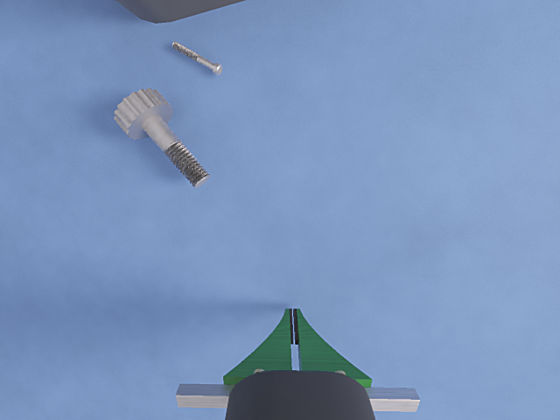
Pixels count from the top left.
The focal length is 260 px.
Between the spot at 491,127 and the spot at 34,80, which is at greater depth?

The spot at 34,80

Identify whichever of the spot at 158,362 and the bolt at 199,58 lies farther from the camera.

The spot at 158,362

I'm wondering how far the bolt at 199,58 is from the spot at 158,362. Use cm.

Roughly 21.3 centimetres

Is the distance from the camera to the spot at 54,369 smaller than the distance from the camera to the spot at 210,292? Write 1 for yes and 0 for no.

0

